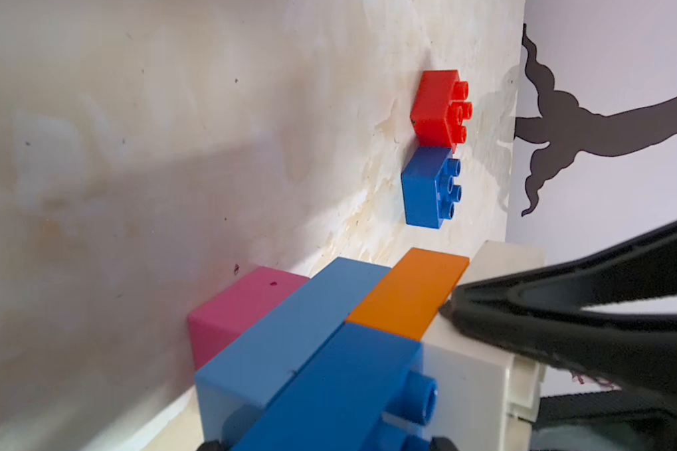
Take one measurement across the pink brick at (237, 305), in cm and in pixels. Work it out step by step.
Actual size ≈ 3.3 cm
Edges: (191, 344), (282, 270)
Size in pixels = √((282 - 191)² + (344 - 270)²) = 117 px
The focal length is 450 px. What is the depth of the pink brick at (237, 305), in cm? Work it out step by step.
Depth = focal length · actual size / size in pixels = 450 · 3.3 / 117 = 12.7 cm
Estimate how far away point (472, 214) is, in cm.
40.4
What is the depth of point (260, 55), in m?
0.127
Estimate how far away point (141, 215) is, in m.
0.099
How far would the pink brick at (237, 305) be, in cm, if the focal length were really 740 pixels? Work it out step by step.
Depth = focal length · actual size / size in pixels = 740 · 3.3 / 117 = 20.9 cm
